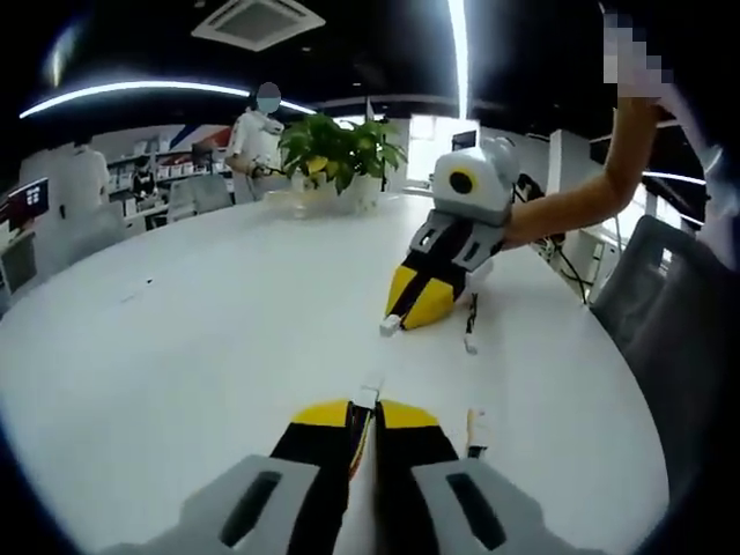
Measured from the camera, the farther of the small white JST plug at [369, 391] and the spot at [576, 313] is the spot at [576, 313].
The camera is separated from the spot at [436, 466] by 5 centimeters.
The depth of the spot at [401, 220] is 66 centimeters.
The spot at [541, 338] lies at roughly 18 centimeters from the camera.
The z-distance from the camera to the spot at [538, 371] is 15 centimeters.
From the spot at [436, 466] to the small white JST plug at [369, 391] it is 8 centimeters.
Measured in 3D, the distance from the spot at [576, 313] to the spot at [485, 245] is 18 centimeters.
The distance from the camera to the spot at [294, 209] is 69 centimeters.
